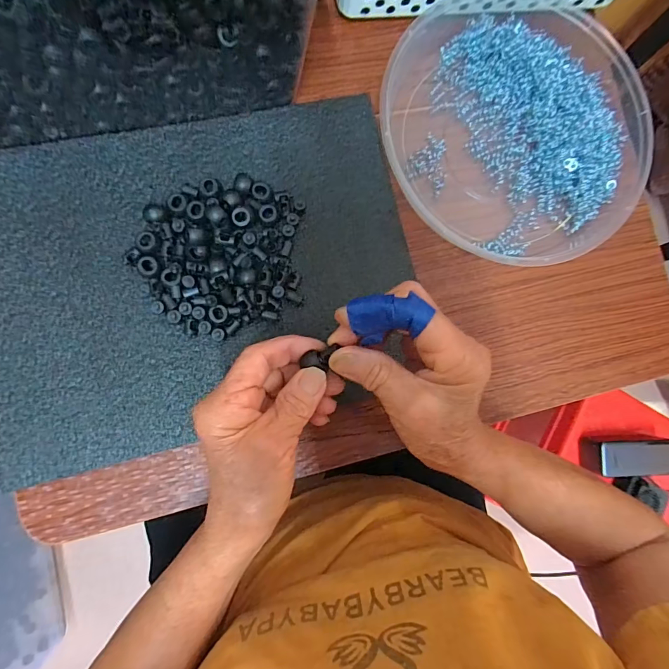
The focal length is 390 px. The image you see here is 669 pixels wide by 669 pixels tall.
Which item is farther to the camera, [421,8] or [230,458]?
[421,8]

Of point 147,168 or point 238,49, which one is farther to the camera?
point 147,168

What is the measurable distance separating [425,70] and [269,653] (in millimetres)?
458

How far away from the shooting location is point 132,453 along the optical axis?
0.962 ft

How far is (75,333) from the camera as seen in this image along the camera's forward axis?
0.299m

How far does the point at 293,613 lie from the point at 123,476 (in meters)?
0.161

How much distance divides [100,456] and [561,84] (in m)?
0.485

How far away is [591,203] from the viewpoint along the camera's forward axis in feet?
1.148

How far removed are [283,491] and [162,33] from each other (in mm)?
276

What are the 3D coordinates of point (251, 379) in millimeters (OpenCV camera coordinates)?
(-46, 26, 221)

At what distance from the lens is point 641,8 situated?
677mm

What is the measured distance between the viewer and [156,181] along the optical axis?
0.320 m

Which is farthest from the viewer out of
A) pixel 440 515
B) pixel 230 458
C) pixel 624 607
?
pixel 440 515

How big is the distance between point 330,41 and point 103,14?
0.661 ft

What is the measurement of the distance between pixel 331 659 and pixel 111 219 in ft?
1.100

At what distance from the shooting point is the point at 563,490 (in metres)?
0.268

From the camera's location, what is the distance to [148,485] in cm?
30.1

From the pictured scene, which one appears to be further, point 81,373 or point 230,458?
point 81,373

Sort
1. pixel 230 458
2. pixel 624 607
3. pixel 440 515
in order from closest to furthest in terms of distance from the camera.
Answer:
pixel 230 458 < pixel 624 607 < pixel 440 515

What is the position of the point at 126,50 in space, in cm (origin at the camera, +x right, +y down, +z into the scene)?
(-12.6, -17.1, 24.9)

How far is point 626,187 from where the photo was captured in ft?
1.132

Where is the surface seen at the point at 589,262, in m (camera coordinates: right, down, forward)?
(0.234, -0.066, 0.359)

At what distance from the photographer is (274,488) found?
21.2cm
